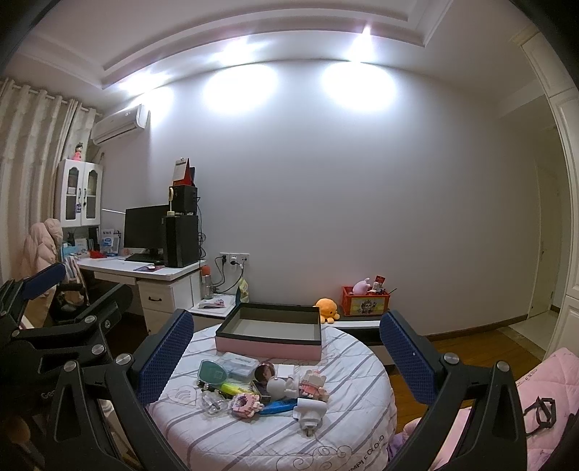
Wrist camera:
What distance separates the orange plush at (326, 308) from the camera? 1.40 m
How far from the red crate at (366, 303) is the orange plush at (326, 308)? 0.30 m
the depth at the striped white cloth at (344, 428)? 0.28 m
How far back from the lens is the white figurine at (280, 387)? 0.37 m
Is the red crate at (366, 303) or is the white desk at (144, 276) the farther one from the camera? the red crate
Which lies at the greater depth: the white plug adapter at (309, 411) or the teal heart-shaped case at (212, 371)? the teal heart-shaped case
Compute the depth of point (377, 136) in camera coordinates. 1.52 m
